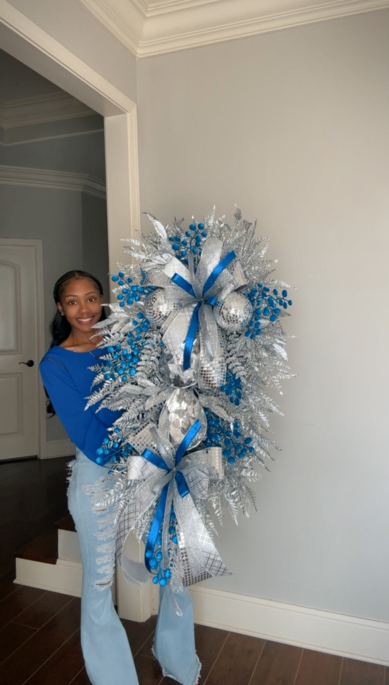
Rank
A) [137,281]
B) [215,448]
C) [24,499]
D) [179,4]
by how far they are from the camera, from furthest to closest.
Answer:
[24,499], [179,4], [137,281], [215,448]

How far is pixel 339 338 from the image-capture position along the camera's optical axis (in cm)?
203

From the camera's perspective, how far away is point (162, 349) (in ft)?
4.75

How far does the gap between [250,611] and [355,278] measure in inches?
56.2

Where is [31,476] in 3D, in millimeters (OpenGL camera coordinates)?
(-1302, -1071, -4230)

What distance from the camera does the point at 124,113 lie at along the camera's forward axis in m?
2.23

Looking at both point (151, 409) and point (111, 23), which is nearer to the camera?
point (151, 409)

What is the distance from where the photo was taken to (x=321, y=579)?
2104 millimetres

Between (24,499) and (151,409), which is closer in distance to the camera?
(151,409)

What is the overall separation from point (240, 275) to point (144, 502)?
0.65m

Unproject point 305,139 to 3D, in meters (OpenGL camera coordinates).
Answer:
(0.43, 0.78, -2.02)

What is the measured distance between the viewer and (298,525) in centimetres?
213

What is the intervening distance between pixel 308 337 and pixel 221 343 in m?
0.78

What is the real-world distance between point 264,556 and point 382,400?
2.67ft

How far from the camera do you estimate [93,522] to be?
1.72m

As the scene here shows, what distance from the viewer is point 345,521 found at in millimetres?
2057

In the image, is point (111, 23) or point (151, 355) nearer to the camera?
point (151, 355)

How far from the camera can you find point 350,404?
6.66 ft

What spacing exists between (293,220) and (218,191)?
1.12ft

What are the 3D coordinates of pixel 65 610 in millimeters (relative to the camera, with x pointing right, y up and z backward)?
(-579, -1208, -2385)

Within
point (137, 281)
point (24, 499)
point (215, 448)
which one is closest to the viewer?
point (215, 448)

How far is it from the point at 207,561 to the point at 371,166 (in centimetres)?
147

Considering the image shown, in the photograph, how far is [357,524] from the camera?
80.4 inches
